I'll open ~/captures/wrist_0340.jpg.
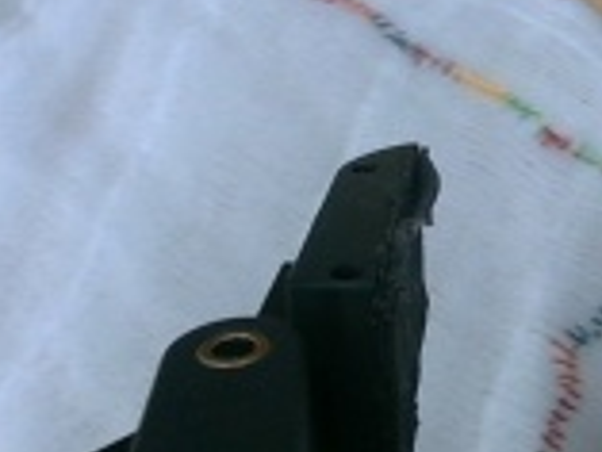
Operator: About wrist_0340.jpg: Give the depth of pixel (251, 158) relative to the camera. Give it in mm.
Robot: It's about 183 millimetres away.
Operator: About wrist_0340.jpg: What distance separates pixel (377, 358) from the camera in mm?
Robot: Its depth is about 79 millimetres.
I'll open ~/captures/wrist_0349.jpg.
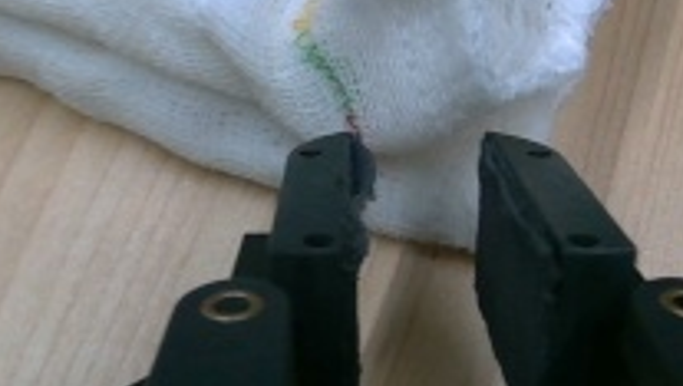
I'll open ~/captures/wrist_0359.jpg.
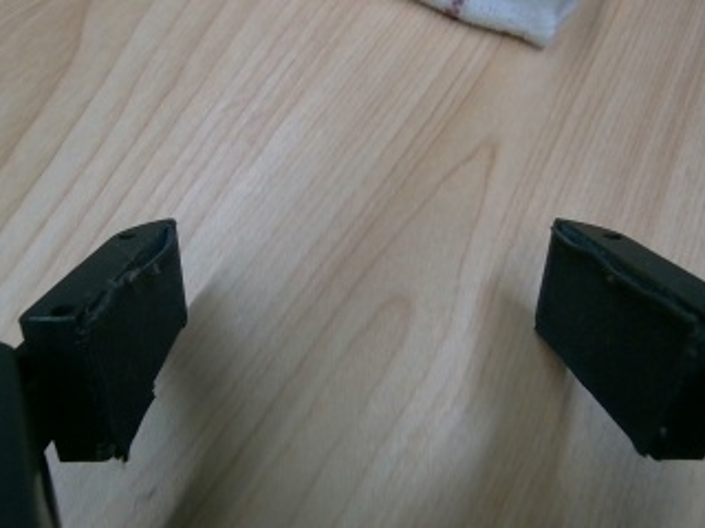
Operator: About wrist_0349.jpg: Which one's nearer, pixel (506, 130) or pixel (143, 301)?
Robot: That would be pixel (506, 130).
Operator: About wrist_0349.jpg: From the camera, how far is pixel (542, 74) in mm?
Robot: It's about 99 millimetres away.
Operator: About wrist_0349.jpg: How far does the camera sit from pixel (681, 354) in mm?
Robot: Around 63 millimetres.
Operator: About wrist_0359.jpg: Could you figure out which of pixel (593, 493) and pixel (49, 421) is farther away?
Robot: Pixel (593, 493) is deeper.
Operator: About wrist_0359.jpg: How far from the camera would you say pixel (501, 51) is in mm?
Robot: I'd say 138 millimetres.
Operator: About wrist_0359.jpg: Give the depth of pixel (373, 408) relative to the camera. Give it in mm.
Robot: It's 96 millimetres away.
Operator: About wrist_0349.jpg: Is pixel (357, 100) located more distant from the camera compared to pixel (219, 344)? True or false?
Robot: true
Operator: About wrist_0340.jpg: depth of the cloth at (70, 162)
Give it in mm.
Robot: 193 millimetres, roughly.
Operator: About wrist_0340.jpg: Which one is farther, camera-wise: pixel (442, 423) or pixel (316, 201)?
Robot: It would be pixel (316, 201).
